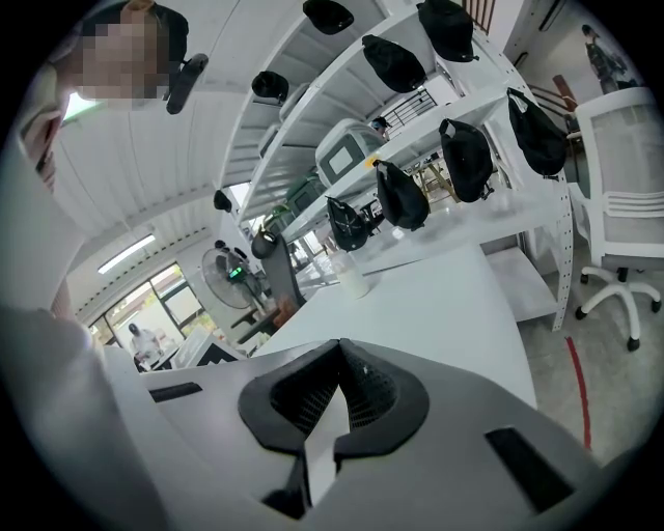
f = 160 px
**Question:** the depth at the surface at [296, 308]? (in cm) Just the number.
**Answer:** 89.9

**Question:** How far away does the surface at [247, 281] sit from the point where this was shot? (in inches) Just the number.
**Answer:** 65.6

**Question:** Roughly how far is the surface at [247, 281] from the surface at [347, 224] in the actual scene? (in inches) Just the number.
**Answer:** 60.5

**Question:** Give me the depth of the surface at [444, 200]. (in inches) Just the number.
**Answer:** 62.7

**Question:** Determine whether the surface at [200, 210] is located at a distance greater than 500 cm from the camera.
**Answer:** no

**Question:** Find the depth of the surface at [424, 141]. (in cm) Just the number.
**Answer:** 46.2

